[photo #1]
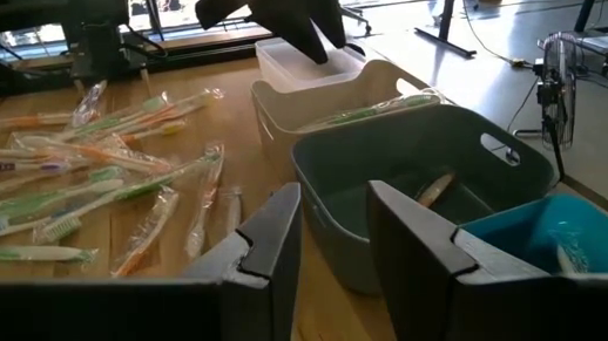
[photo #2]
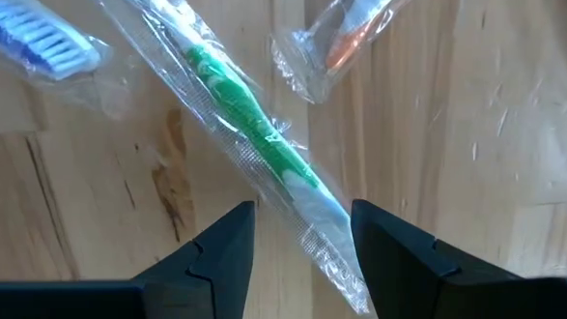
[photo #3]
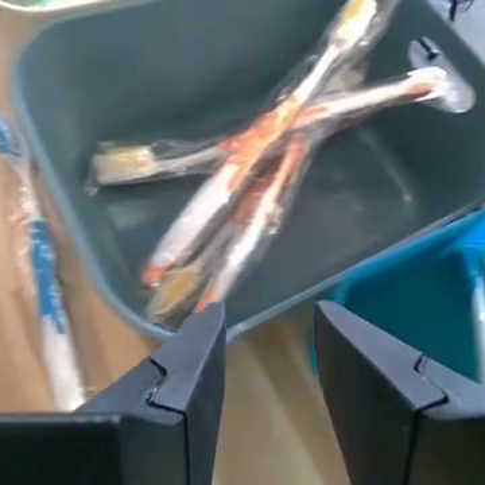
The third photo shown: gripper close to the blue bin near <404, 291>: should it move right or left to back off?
Left.

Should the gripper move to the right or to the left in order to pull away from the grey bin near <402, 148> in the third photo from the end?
Left.

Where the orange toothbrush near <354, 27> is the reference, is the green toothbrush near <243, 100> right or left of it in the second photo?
Left.

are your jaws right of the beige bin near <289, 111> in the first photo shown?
Yes.

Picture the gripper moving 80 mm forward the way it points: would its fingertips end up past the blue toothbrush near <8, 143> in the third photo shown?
No.

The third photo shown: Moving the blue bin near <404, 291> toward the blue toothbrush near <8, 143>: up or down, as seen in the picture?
Up.

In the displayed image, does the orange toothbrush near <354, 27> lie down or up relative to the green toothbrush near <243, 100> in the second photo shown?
Up.

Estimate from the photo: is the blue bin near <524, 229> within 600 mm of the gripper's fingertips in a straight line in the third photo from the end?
Yes.

